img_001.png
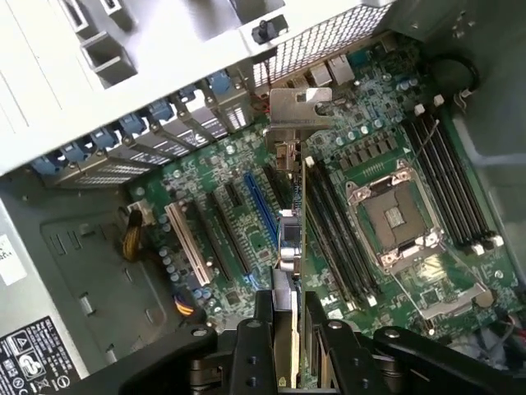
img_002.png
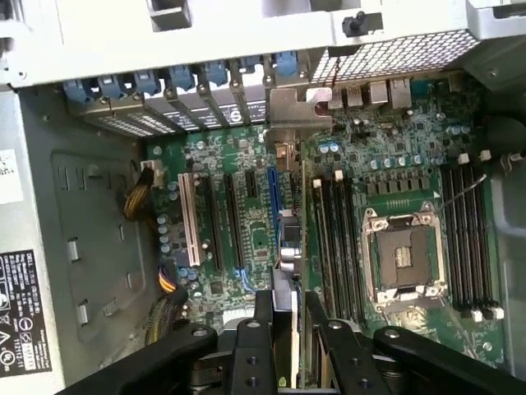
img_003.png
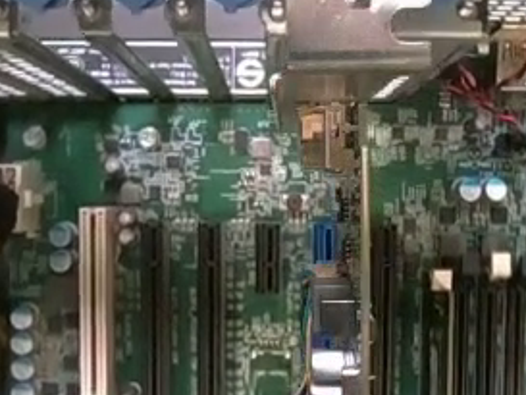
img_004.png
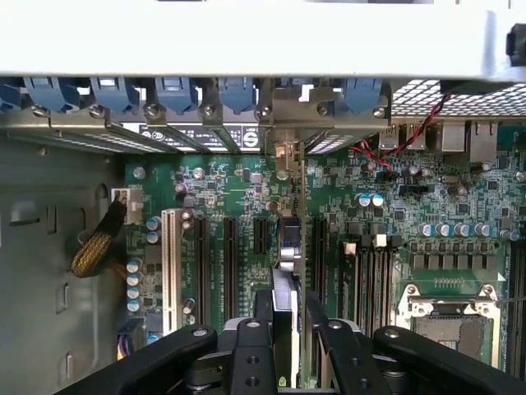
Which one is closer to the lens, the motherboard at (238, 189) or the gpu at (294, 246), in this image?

the gpu

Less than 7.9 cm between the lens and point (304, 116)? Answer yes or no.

no

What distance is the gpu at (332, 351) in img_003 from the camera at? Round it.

15 cm

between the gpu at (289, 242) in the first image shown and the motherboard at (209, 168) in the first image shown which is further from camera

the motherboard

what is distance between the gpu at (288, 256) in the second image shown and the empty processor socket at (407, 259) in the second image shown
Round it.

21 cm

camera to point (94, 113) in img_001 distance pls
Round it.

17 cm

